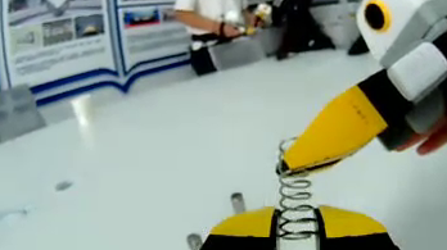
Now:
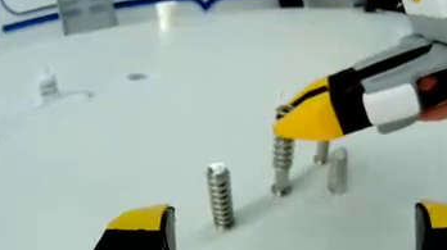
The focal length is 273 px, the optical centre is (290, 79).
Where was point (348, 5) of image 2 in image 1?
[260, 58]
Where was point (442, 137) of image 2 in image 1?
[373, 178]
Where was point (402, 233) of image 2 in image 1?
out of view
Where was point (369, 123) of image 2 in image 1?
moved
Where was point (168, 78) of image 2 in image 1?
[92, 183]
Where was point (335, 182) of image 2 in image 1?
out of view
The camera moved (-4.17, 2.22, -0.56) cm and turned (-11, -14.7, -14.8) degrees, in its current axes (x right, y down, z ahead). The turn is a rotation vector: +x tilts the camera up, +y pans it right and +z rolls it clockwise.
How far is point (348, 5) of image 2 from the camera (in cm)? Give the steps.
In image 1: (260, 58)
Lens distortion: small
With the camera's turn undone = (260, 58) rotated by (11, 14.7, 14.8) degrees = (344, 6)
Shift in x = 344 - 348 = -4 px, too small to triangulate
Depth by eye ≈ 162.6 cm
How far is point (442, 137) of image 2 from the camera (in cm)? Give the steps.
In image 1: (373, 178)
Lens distortion: too large to triangulate
Depth by eye ≈ 30.8 cm
